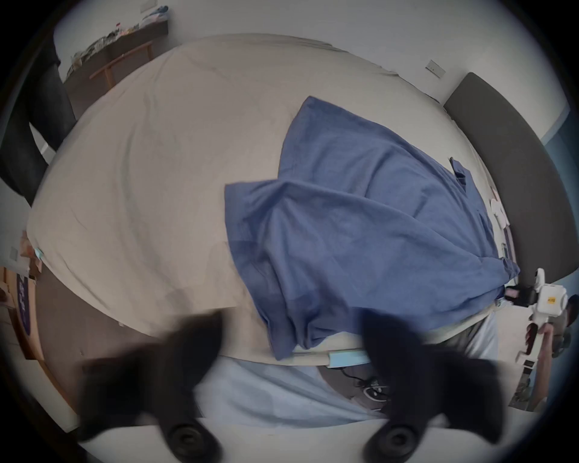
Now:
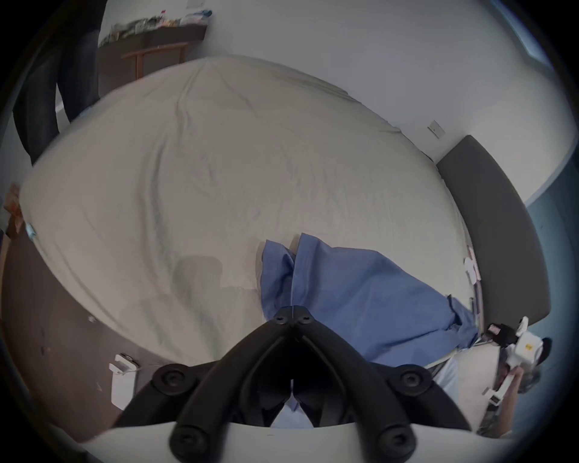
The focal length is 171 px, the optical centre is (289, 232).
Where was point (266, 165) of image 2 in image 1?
[235, 114]
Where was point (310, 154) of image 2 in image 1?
[287, 95]
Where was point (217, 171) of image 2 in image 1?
[182, 135]
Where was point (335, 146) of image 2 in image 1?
[319, 86]
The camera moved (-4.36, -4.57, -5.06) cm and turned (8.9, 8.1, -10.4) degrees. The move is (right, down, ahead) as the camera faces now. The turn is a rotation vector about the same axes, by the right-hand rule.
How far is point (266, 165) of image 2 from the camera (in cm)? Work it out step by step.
In image 1: (235, 114)
Lens distortion: too large to triangulate
Depth by eye ≈ 27.9 cm
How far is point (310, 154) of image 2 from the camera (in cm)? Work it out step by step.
In image 1: (287, 95)
Lens distortion: too large to triangulate
Depth by eye ≈ 34.1 cm
